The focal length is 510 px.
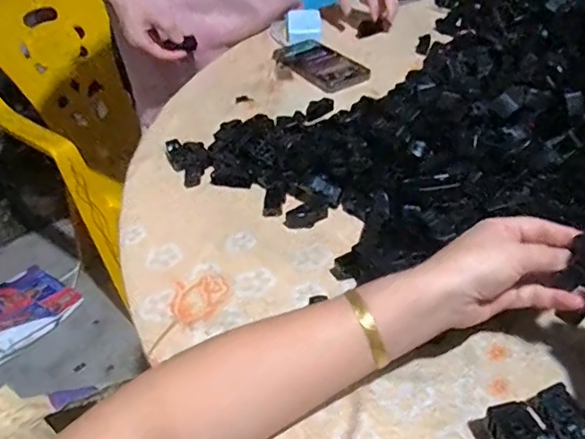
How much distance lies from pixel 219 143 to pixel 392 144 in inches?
8.26

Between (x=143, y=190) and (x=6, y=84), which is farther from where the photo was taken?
(x=6, y=84)

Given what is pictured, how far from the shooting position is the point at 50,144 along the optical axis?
104.3 centimetres

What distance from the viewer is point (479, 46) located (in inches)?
24.16

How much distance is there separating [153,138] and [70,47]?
0.881 m

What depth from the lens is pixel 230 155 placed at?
0.580 meters

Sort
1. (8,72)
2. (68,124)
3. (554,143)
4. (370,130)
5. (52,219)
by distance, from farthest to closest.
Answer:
(52,219), (68,124), (8,72), (370,130), (554,143)

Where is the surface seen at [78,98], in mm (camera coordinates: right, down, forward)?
(-564, -321, 1388)

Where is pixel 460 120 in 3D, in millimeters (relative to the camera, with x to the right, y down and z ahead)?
(165, -97, 496)

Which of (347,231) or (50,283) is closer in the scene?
(347,231)

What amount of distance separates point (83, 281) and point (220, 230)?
1131 millimetres

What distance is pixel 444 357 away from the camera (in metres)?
0.383

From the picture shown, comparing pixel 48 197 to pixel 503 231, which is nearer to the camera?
pixel 503 231

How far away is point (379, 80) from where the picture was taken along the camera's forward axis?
0.724 meters

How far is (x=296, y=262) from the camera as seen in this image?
1.544 feet

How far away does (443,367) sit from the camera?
0.377 metres

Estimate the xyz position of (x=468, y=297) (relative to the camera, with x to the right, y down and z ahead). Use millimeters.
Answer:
(113, 51, 325)

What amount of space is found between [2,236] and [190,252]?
1418mm

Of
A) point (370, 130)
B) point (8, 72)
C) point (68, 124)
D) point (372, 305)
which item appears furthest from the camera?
point (68, 124)

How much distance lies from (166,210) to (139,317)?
0.454 ft

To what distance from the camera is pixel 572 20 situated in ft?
1.811

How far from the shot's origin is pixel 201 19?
833mm

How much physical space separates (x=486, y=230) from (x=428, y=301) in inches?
2.79
